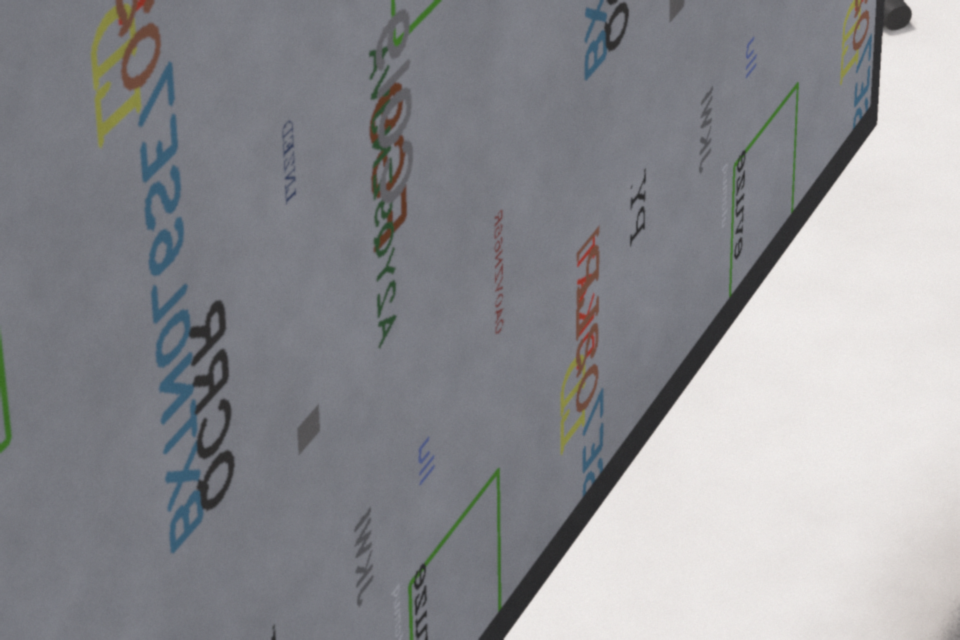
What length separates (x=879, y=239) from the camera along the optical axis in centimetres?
118.9

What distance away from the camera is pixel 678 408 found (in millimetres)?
1110

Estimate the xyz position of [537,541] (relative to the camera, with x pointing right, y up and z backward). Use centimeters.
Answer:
(1.3, -5.0, -81.2)

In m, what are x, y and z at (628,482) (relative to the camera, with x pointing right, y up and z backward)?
(0.045, -0.049, -1.078)

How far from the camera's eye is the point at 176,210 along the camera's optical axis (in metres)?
0.604

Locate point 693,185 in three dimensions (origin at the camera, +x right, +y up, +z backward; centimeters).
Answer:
(5.1, 3.2, -85.6)

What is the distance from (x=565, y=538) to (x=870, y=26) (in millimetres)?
205

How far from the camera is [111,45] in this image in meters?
0.569

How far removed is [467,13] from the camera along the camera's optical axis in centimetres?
70.2

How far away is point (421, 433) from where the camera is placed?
0.731 metres

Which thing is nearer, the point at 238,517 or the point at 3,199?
the point at 3,199

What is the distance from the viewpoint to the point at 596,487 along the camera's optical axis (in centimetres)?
84.3

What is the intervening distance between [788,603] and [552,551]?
0.218 meters

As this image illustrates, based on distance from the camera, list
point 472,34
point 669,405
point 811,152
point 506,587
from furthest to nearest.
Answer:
point 811,152 > point 669,405 > point 506,587 > point 472,34

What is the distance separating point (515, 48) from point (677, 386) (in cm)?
17.4

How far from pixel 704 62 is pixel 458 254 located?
0.137 meters

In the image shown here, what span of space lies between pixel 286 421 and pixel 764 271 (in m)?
0.285

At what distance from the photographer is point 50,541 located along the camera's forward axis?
59.0cm

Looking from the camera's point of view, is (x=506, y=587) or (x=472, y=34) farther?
(x=506, y=587)

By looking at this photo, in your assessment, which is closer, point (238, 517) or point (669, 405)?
point (238, 517)

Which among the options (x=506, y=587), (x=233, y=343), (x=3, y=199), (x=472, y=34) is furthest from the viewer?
(x=506, y=587)

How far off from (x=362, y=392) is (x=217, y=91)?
106mm

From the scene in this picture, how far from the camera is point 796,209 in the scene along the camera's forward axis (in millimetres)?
941
